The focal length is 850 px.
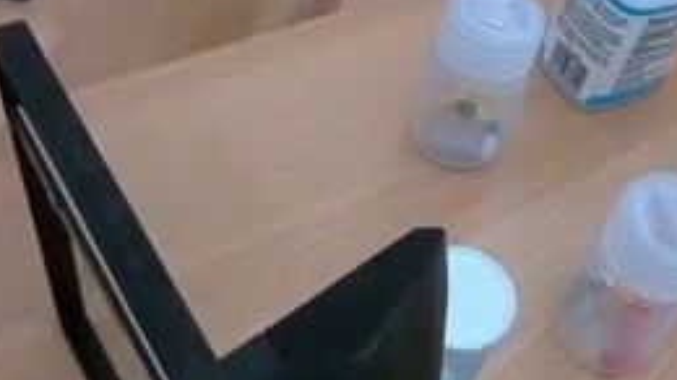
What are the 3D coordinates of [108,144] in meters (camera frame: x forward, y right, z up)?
(0.276, -0.068, 0.015)

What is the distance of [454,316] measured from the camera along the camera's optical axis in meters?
0.180

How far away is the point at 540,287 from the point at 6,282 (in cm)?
25.3

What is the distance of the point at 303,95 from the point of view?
0.297m

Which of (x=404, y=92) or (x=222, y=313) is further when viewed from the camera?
(x=404, y=92)

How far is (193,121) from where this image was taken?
28.5cm

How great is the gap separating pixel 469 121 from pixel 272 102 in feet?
0.226

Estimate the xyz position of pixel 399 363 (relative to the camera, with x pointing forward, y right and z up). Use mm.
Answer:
(82, 6, -16)

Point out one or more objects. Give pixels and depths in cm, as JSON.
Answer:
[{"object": "bottles", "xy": [628, 266], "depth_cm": 21.0}]

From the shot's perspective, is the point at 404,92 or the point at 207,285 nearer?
the point at 207,285

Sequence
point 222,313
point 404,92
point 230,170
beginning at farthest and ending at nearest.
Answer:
point 404,92 > point 230,170 > point 222,313

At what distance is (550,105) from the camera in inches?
12.02

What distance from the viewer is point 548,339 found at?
0.817 feet

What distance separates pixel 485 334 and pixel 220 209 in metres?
0.111

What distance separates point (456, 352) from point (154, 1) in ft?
1.286

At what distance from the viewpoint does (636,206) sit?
20.8cm

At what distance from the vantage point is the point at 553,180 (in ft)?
0.933

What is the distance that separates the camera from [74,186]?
0.750 feet
